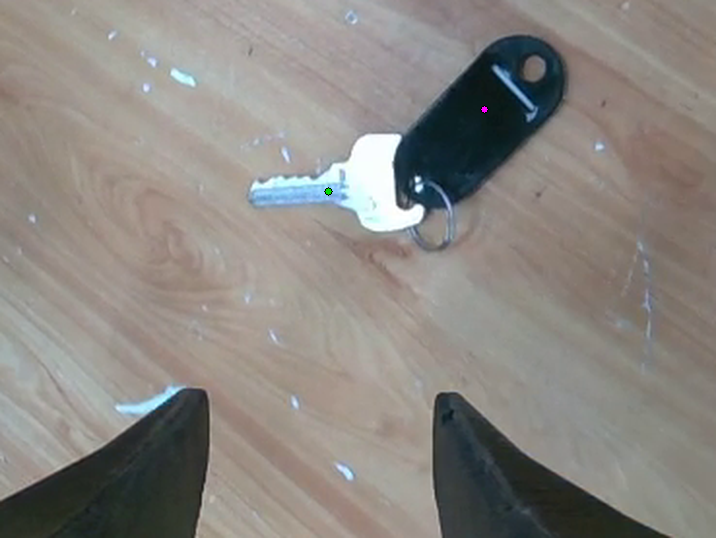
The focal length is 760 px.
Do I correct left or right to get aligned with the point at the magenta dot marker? right
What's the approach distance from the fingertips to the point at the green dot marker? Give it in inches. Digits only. 3.0
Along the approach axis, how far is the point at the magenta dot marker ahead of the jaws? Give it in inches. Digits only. 2.9
